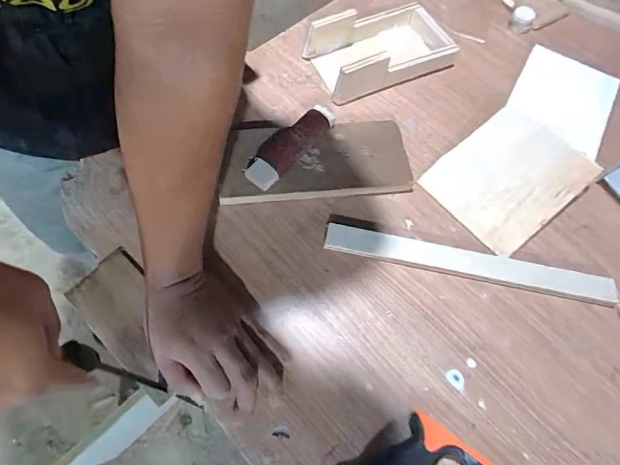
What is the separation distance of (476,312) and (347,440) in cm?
19.3

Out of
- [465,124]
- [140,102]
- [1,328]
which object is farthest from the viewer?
[465,124]

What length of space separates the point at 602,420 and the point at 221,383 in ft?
1.239

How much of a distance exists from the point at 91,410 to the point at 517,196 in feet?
3.519

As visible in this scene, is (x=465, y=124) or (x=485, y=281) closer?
(x=485, y=281)

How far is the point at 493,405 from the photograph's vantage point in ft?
1.409

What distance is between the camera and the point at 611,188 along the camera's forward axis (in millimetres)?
549

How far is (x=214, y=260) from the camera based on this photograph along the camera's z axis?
0.442 metres

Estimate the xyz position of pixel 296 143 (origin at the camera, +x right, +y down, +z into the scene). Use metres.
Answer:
(-0.018, -0.106, 0.483)

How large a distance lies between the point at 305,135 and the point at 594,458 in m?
0.433

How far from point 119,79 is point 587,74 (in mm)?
662

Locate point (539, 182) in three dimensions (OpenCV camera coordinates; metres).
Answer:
(0.264, -0.060, 0.502)

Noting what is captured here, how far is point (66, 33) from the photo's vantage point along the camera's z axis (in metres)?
0.302

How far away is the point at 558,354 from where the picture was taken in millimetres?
459

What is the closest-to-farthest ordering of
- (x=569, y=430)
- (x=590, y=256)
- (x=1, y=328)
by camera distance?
1. (x=1, y=328)
2. (x=569, y=430)
3. (x=590, y=256)

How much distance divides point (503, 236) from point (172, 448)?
0.942 metres

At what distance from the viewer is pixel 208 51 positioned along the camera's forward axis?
0.763 feet

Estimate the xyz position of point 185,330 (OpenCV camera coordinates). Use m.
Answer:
(-0.115, 0.089, 0.370)

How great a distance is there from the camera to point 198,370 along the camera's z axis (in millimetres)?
370

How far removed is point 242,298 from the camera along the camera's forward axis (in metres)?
0.424

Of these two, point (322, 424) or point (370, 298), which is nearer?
point (322, 424)

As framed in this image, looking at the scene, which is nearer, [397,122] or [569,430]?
[569,430]

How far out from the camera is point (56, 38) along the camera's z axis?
11.92 inches
